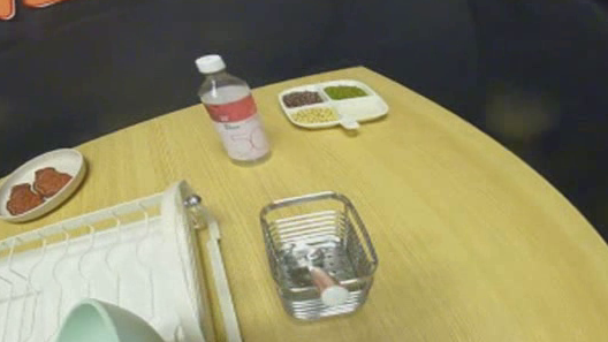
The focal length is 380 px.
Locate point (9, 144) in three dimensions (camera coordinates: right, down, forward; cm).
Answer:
(-62.7, -10.3, 65.0)

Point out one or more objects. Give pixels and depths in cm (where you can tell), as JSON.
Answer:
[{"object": "clear bottle", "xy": [232, 112]}, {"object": "white wire dish rack", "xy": [16, 303]}, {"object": "small wire basket", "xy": [318, 256]}, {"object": "divided snack tray", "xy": [333, 104], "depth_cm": 59.7}, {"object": "wooden table", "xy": [454, 280], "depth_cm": 34.0}]

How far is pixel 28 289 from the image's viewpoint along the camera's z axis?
0.36 m

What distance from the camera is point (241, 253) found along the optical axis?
0.40 meters

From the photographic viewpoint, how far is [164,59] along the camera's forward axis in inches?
26.34

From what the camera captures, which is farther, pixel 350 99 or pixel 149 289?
pixel 350 99

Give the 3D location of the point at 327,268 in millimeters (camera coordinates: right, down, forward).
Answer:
(25, 101, 343)

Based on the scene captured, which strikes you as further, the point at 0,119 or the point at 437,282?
the point at 0,119

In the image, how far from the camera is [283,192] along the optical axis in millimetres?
468

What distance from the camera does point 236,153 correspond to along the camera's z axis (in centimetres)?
50.3

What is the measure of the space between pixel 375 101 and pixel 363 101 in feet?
0.07

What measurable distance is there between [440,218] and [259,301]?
0.744 feet

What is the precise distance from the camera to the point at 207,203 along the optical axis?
1.537 feet

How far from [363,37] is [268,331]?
0.69m

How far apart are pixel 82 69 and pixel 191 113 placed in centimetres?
24.3

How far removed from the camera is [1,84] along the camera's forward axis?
0.57m

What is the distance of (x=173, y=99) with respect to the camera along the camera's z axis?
2.371 ft

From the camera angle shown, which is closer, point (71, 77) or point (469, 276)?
point (469, 276)
